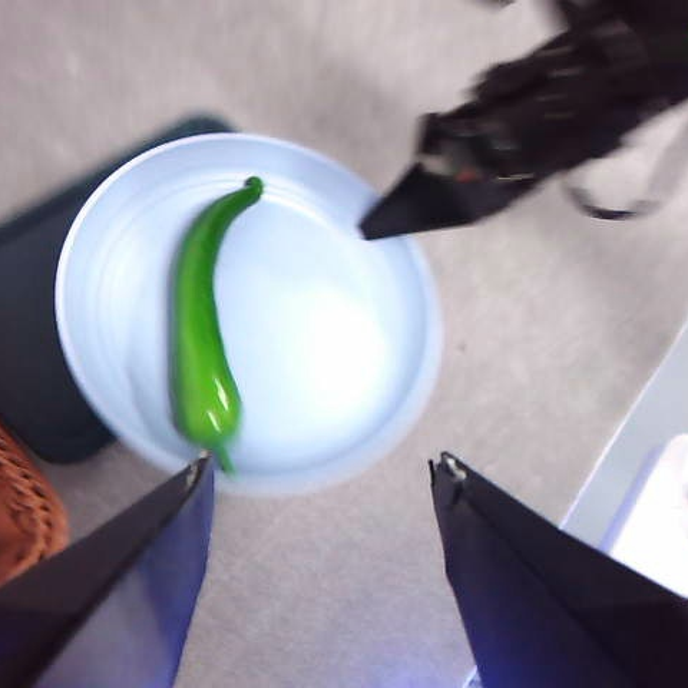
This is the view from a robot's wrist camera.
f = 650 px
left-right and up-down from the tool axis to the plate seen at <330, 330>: right: 0.2 centimeters / down: 6.8 centimeters
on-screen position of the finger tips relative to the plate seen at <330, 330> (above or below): below
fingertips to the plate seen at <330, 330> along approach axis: 29.5 centimeters
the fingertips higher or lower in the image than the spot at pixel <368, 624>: higher
